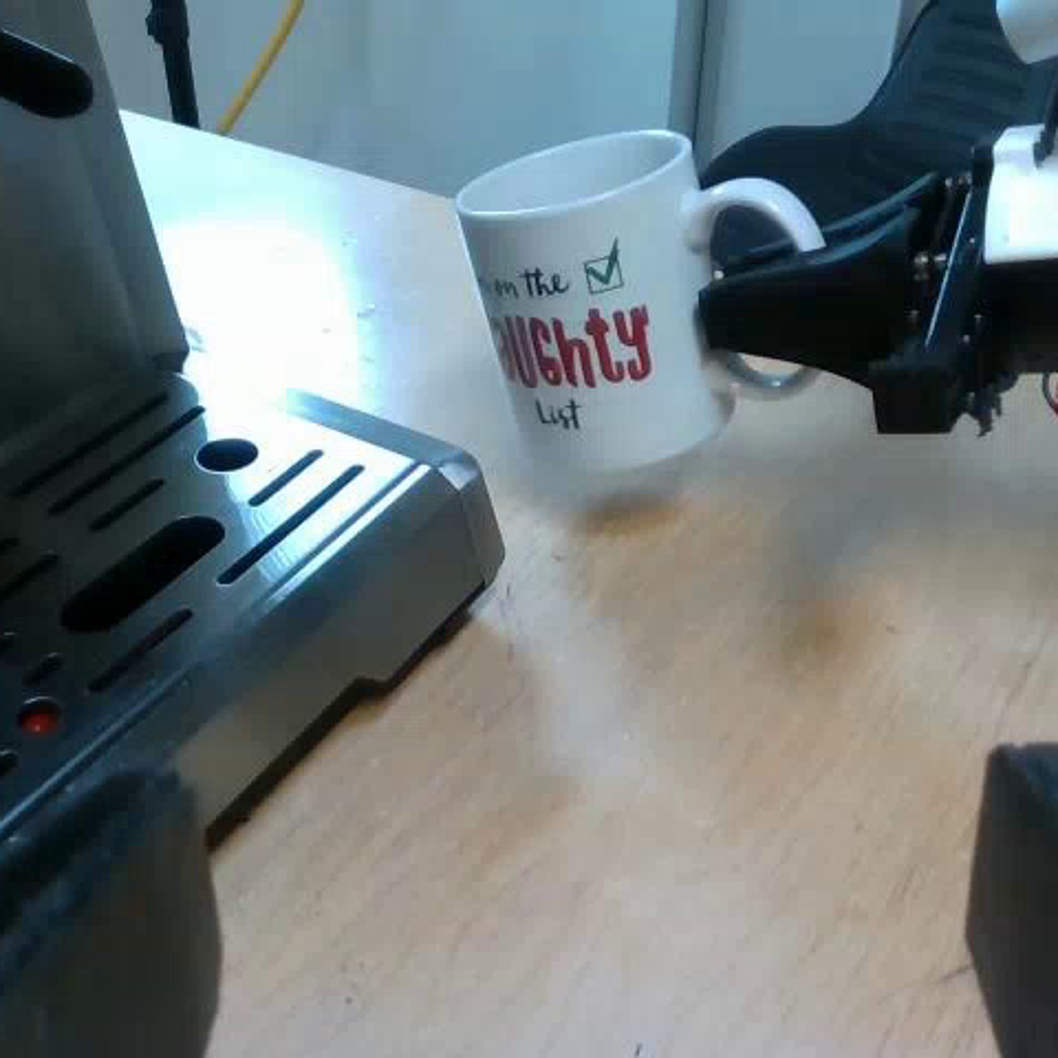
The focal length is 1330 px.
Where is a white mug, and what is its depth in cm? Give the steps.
Position in the image: (589, 298)
Edge pixels: (614, 135), (699, 441)
Span in pixels = √((699 − 614)² + (441 − 135)²) = 318 px
Physical span ≈ 11.0 cm
Distance from the camera = focal length × physical span / span in pixels = 1330 × 11.0 / 318 = 46.0 cm
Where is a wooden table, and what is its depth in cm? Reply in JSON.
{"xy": [757, 728], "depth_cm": 40.9}
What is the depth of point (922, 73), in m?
1.100
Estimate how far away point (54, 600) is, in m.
0.361
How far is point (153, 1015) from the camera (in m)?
0.105
